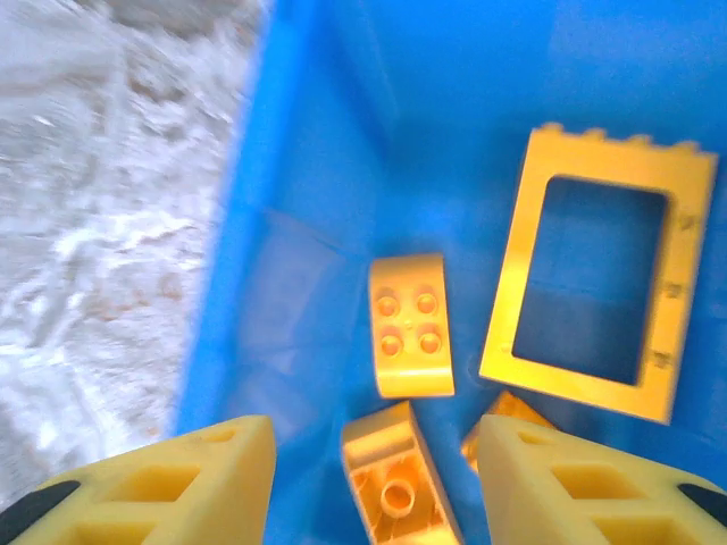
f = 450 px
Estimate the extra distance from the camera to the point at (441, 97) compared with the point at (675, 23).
61 mm

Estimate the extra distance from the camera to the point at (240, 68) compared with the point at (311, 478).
50 mm

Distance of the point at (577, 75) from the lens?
152 mm

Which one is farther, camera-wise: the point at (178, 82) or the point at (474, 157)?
The point at (178, 82)

